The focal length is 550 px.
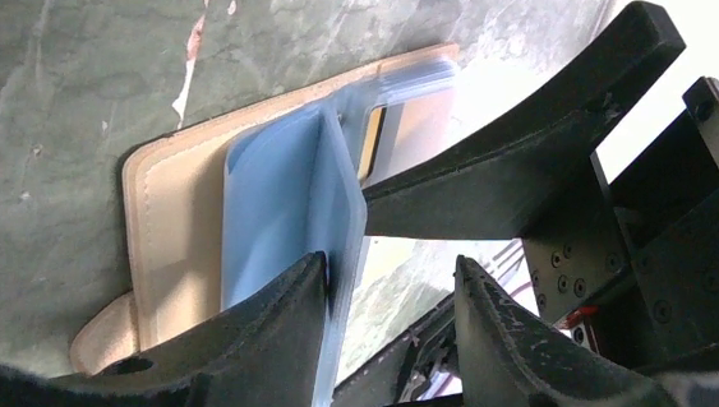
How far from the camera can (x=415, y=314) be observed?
401mm

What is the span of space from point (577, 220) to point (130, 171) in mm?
137

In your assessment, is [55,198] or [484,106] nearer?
[55,198]

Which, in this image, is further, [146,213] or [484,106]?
[484,106]

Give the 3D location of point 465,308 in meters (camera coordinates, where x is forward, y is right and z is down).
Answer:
(0.107, 0.021, 0.020)

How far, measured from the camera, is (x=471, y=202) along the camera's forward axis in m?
0.186

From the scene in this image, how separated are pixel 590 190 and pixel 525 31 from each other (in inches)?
7.05

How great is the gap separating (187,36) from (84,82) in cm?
2.5

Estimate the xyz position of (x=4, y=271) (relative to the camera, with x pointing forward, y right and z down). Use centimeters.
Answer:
(11.4, -6.9, 1.3)

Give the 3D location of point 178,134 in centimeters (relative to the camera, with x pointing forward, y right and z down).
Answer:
(13.2, -4.2, -1.6)

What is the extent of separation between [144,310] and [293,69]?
0.077m

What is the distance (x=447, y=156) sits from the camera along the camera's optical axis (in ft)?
0.578

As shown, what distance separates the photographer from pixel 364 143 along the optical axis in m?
0.193

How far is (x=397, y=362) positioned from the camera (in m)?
0.411

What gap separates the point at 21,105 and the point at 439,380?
460mm

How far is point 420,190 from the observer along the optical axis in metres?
0.177

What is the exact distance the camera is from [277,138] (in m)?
0.159

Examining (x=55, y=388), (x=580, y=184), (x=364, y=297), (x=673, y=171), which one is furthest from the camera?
(x=364, y=297)

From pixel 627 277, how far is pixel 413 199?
0.231 feet

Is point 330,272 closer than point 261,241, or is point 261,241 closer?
point 330,272

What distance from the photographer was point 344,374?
325 mm

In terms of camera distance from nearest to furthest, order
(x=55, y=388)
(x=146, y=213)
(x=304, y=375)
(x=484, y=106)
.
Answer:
1. (x=55, y=388)
2. (x=304, y=375)
3. (x=146, y=213)
4. (x=484, y=106)

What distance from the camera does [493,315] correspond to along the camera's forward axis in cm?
9.6
